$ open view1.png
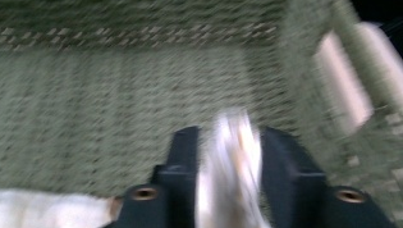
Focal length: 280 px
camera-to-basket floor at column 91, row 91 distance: 279 mm
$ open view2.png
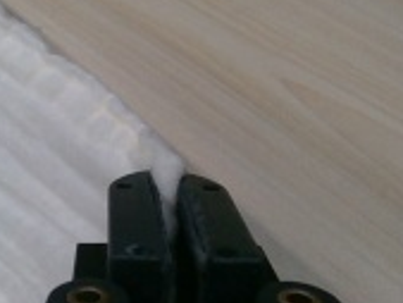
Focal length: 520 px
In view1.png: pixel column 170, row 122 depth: 264 mm
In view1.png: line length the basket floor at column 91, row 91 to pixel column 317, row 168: 253 mm
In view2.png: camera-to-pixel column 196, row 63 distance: 185 mm
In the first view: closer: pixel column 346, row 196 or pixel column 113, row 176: Pixel column 346, row 196
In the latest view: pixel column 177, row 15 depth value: 195 mm
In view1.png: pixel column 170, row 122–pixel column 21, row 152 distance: 131 mm
